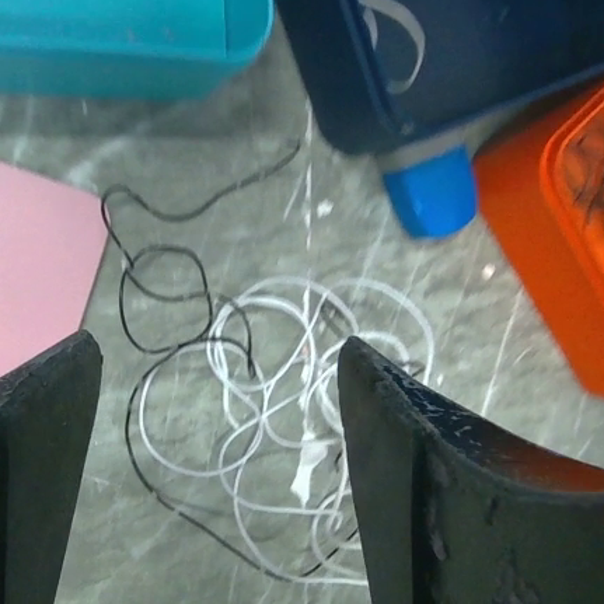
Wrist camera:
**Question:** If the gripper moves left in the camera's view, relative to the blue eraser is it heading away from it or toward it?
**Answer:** away from it

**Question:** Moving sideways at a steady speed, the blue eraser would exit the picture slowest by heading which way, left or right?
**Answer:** left

